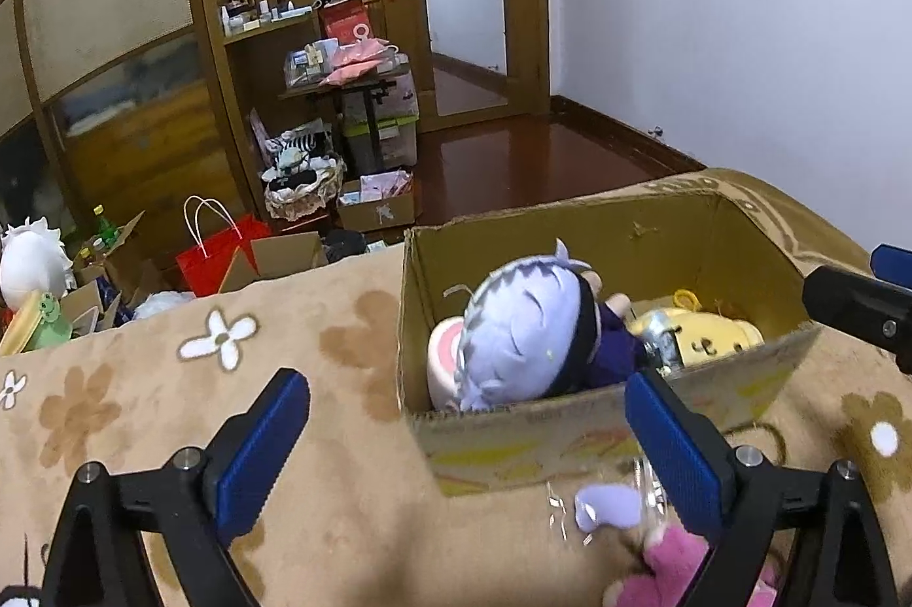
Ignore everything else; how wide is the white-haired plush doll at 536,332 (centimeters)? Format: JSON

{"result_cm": 5.9}

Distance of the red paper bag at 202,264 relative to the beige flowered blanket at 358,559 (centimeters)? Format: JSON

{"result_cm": 73.0}

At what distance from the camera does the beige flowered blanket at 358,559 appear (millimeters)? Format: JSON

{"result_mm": 187}

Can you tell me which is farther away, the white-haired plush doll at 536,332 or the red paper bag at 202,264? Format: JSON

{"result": "red paper bag"}

